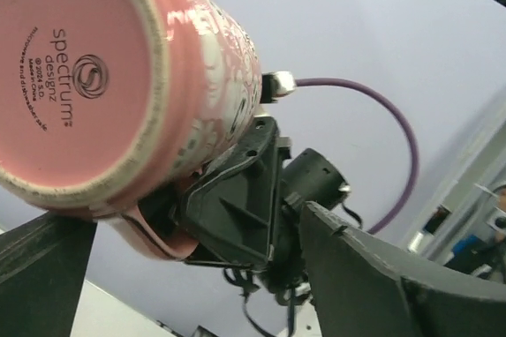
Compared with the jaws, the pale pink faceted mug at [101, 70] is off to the left.
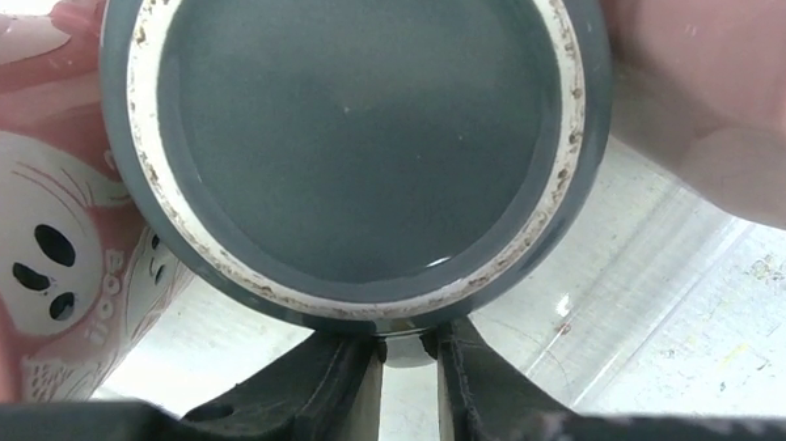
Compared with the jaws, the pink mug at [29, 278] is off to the left.
